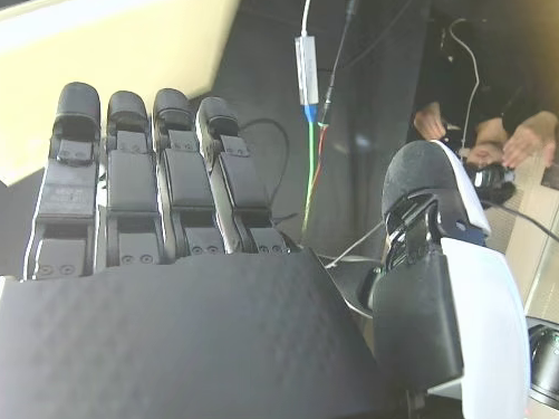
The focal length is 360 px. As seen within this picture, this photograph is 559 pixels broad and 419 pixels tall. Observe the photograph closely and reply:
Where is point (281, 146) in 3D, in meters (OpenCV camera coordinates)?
(0.004, -0.127, 0.729)

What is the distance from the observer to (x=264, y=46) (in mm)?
634

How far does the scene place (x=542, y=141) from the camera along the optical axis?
0.805 meters

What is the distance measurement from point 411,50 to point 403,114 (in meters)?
0.149

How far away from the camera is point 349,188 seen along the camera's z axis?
2.978 feet

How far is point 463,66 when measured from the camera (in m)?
1.135

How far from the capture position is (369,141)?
0.882m

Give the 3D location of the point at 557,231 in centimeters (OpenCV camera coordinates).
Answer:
(144.6, 11.6, 181.1)

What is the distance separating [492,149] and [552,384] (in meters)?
0.940

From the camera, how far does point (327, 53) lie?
0.724 meters

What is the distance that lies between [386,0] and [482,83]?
561 mm

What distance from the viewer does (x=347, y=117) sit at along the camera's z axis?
820 millimetres

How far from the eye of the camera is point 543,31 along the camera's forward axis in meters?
0.935

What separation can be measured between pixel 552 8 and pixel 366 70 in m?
0.487

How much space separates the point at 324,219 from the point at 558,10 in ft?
2.476

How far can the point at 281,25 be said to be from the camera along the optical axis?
0.634 m

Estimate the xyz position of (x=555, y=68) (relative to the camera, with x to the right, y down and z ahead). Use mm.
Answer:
(761, -388, 955)

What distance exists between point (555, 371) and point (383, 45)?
0.688 m
